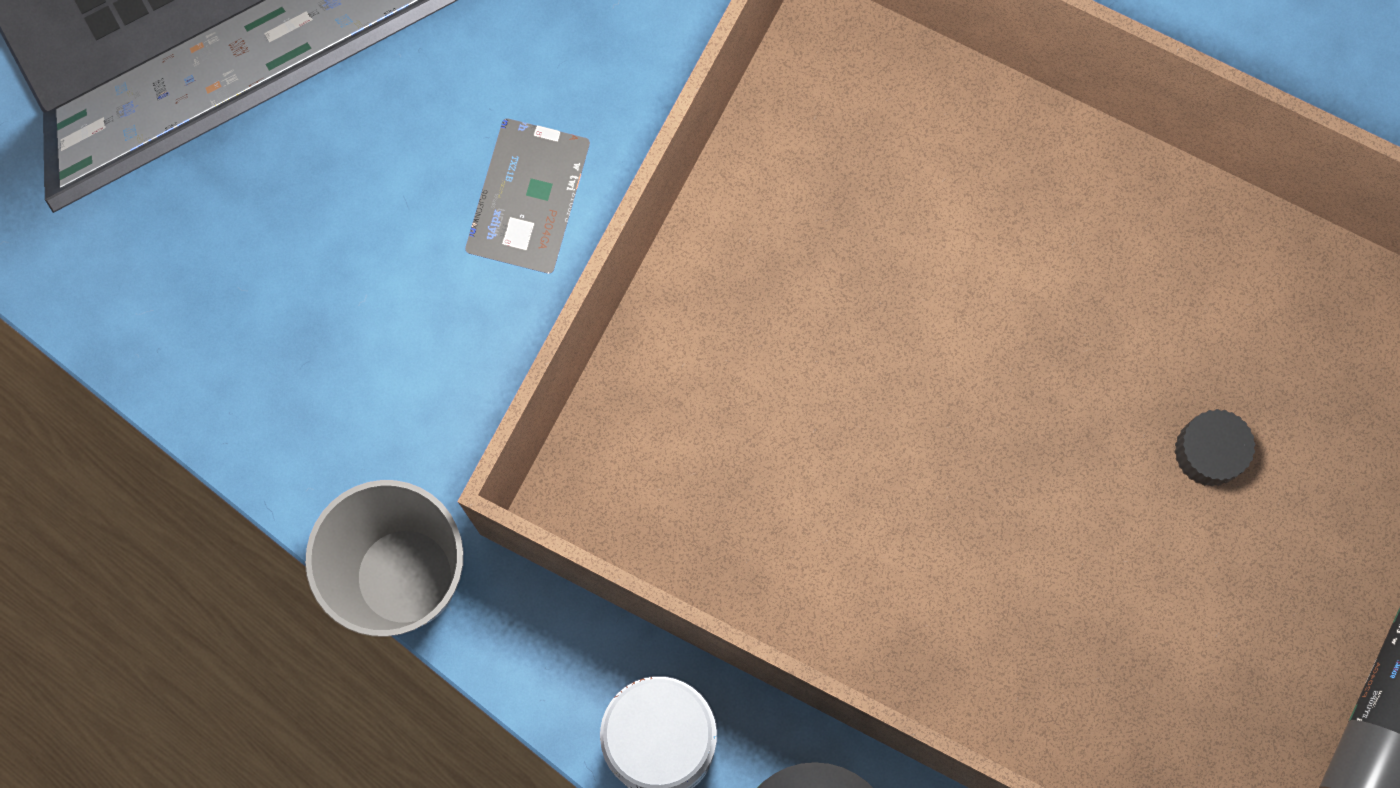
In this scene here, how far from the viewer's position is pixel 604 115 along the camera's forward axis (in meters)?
1.27

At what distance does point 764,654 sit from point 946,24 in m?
0.41

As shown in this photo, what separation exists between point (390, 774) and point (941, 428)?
1055 millimetres

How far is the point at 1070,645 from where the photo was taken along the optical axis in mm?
1204

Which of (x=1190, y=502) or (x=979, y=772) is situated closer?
(x=979, y=772)

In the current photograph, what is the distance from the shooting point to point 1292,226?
1.26 metres

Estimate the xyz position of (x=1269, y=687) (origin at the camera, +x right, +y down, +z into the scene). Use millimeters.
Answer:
(320, 165, 1200)

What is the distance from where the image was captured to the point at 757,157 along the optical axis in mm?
1264

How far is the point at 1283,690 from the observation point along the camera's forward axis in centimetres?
119.9

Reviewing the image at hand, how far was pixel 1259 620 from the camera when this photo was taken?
1207 millimetres

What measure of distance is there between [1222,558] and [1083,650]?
96mm

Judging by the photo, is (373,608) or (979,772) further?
(373,608)

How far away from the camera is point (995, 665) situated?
1202 mm

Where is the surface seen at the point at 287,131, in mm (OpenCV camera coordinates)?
(-245, -156, 1269)

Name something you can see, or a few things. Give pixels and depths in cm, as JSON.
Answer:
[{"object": "card", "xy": [527, 196], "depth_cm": 126.1}, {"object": "jar", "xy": [658, 734], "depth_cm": 108.1}]

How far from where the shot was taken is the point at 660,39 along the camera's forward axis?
4.206ft

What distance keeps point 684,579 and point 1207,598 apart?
11.67 inches
